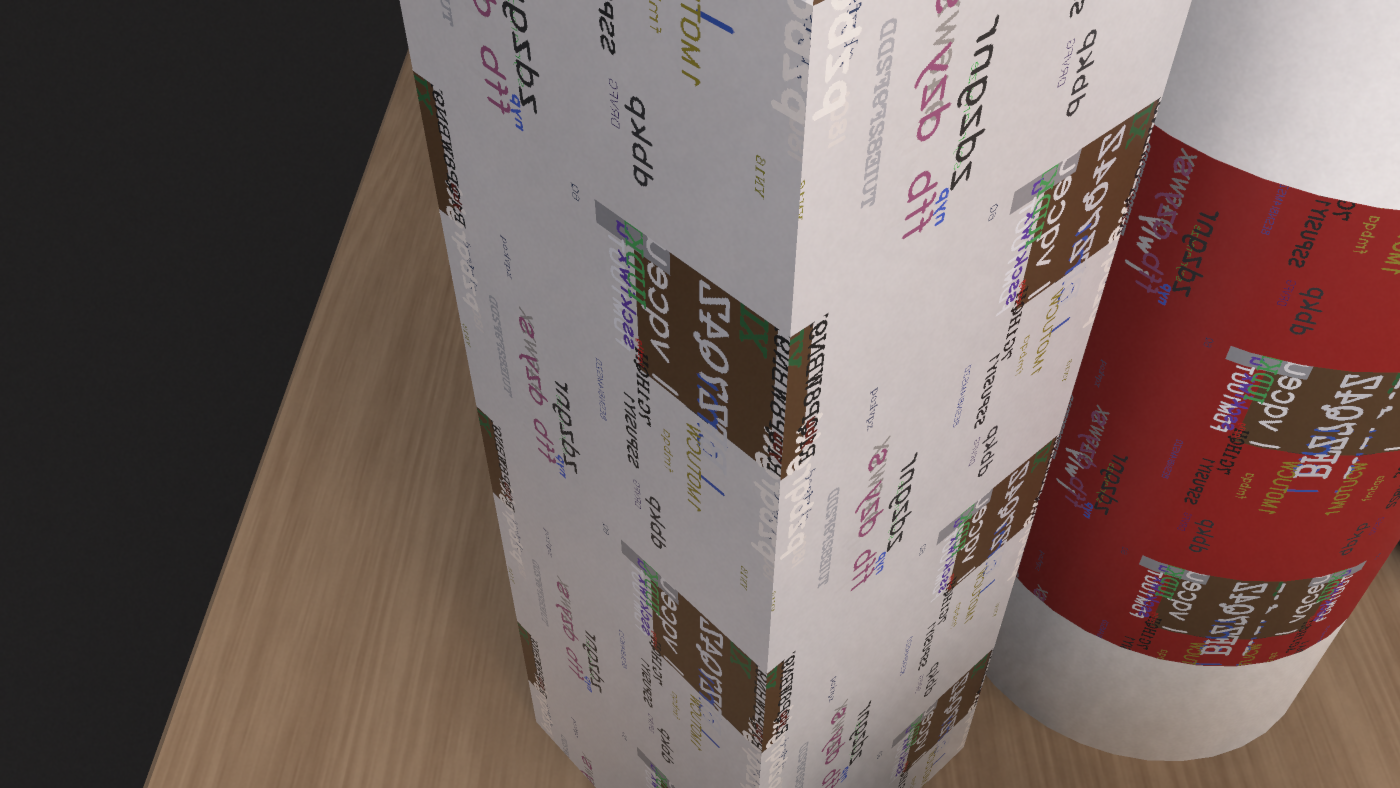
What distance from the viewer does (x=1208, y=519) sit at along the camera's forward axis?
222mm

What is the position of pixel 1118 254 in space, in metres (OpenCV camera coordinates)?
(0.069, -0.023, 0.203)

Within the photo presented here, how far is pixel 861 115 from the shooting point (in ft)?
0.375

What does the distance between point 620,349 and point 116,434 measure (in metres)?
1.177

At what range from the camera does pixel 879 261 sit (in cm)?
13.2

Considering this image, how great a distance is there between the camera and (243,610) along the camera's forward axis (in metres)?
0.309

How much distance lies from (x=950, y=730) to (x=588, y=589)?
9.8 centimetres

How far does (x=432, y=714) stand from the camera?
289 millimetres

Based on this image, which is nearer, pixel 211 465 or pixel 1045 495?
pixel 1045 495

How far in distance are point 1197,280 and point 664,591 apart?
97mm

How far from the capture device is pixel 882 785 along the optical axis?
0.821 feet

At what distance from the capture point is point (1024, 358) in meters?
0.176

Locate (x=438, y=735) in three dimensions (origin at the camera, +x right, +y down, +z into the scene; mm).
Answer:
(-61, 80, 285)

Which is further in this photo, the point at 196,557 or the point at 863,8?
the point at 196,557

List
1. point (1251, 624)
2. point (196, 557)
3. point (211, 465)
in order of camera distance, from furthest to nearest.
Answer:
point (211, 465) > point (196, 557) > point (1251, 624)

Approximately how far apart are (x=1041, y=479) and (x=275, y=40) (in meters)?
1.727

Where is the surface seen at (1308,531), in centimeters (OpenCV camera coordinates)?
(10.9, 2.5, 22.0)

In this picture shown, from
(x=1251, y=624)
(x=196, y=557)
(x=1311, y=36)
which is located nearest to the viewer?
(x=1311, y=36)

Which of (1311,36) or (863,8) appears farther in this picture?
(1311,36)

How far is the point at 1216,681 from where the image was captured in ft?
0.839

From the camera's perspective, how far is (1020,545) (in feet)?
0.741

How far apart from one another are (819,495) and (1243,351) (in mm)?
85

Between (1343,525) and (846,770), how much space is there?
10.0 centimetres
